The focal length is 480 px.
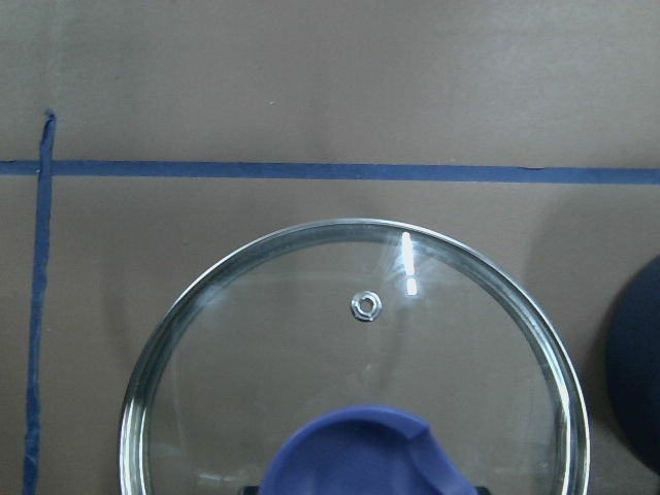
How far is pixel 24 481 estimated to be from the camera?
29.4cm

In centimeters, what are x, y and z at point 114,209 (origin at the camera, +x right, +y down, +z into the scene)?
(-13.6, -2.6, 30.4)

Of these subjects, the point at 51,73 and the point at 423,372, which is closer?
the point at 423,372

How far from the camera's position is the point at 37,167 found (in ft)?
1.007

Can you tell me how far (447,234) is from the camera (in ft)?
0.973

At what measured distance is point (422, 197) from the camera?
298 millimetres

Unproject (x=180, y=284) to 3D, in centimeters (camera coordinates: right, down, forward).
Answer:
(-9.3, 2.1, 29.9)

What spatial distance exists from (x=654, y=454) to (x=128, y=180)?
35.3 centimetres

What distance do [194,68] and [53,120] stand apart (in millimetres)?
97

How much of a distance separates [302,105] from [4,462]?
290mm

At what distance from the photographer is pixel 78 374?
297mm

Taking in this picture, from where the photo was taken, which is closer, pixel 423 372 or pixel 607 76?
pixel 423 372

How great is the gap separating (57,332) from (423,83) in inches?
10.95

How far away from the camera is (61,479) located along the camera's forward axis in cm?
29.3

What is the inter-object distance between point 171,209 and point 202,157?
0.039 metres

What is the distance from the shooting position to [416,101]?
302 mm

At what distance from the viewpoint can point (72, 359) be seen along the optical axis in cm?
29.8

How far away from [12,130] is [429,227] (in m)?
0.275

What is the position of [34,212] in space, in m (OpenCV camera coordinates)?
(-0.189, -0.024, 0.305)

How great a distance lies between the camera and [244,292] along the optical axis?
0.264 m

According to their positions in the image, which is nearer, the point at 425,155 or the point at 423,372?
the point at 423,372
